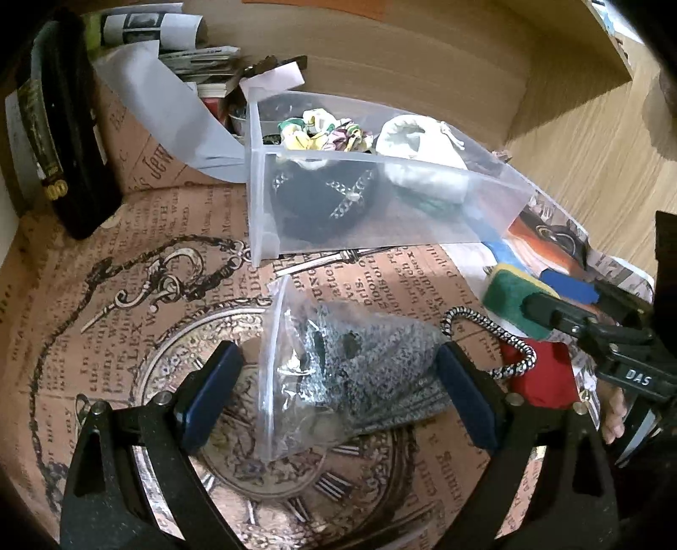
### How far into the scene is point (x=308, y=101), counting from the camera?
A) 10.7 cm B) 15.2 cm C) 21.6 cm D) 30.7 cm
C

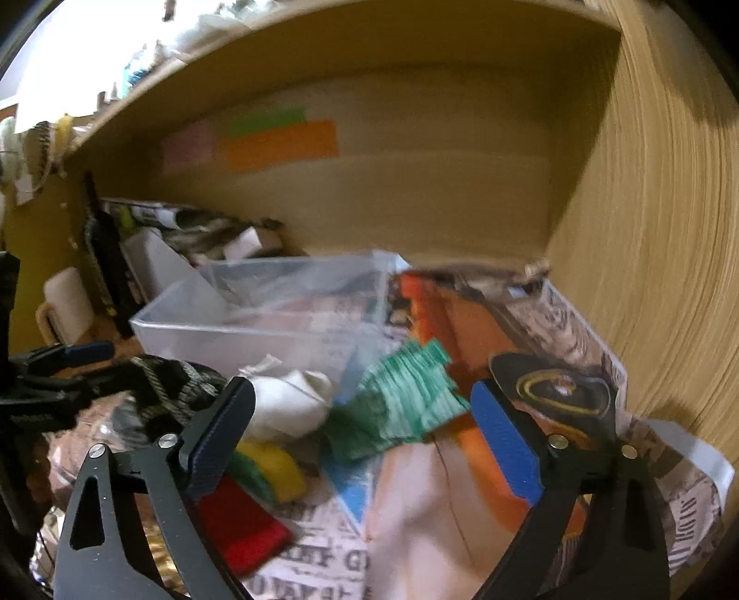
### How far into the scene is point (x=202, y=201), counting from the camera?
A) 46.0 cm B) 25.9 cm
A

